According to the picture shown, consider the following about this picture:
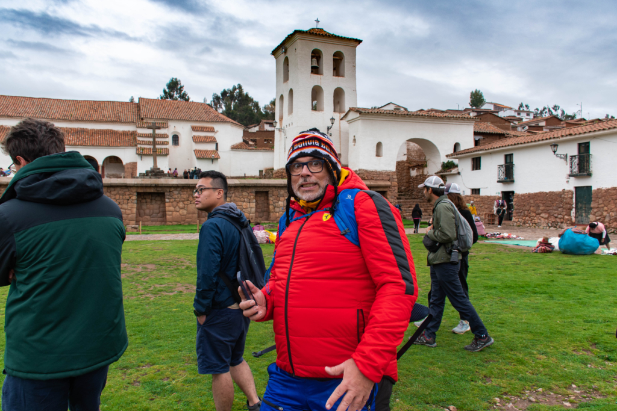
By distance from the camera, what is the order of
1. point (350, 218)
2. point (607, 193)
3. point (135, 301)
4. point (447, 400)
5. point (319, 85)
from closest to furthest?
point (350, 218) → point (447, 400) → point (135, 301) → point (607, 193) → point (319, 85)

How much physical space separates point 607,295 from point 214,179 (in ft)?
21.4

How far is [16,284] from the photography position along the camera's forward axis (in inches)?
76.2

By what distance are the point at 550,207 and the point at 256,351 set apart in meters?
22.2

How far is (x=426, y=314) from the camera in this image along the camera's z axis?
189 centimetres

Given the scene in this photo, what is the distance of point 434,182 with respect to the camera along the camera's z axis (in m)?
4.59

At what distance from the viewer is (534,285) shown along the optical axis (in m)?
7.20

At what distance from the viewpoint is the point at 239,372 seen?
10.2 ft

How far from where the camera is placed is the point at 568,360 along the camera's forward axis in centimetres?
396

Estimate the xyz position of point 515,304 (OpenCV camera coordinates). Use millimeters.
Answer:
(3075, 1477, 5977)

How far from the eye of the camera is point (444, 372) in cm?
378

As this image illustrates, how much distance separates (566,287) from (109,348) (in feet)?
24.2

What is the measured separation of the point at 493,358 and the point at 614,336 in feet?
5.43

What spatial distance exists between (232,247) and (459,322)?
3.30m

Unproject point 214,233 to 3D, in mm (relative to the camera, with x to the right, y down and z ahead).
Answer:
(-700, 210, 2986)

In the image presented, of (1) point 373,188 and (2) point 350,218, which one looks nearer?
(2) point 350,218

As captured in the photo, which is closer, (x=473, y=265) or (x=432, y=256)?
(x=432, y=256)

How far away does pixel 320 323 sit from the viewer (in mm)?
1768

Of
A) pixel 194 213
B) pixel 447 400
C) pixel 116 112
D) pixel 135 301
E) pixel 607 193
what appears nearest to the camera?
pixel 447 400

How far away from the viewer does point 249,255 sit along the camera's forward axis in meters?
3.13

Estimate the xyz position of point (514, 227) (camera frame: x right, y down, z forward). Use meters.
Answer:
(11.72, 1.27, 22.84)

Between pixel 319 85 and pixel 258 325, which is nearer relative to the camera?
pixel 258 325

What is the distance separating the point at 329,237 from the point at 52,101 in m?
45.5
